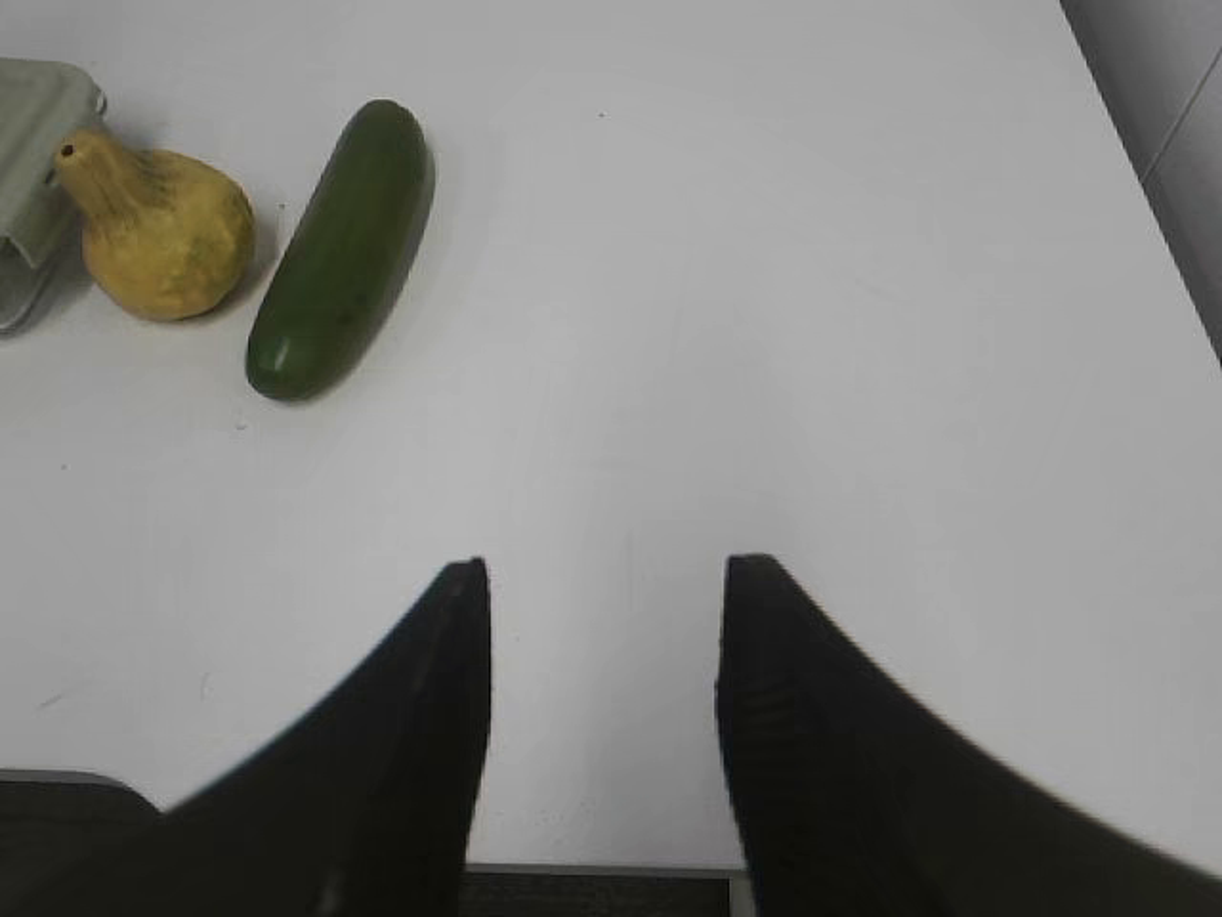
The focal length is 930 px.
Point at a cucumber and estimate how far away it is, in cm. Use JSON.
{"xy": [342, 245], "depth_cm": 41.7}
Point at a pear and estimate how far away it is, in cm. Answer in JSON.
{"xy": [167, 224], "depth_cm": 39.6}
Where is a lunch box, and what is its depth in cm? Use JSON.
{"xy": [29, 134], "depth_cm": 41.6}
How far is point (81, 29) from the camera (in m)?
0.56
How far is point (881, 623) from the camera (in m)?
0.35
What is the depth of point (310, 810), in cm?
6.9
